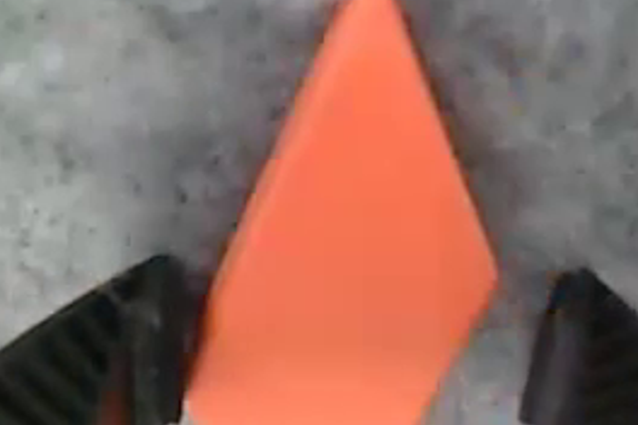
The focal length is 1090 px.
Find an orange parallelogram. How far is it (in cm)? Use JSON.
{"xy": [332, 196], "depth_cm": 10.5}
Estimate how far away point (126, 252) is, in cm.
11.6
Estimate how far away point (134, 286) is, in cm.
11.4
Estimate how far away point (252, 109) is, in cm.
10.9
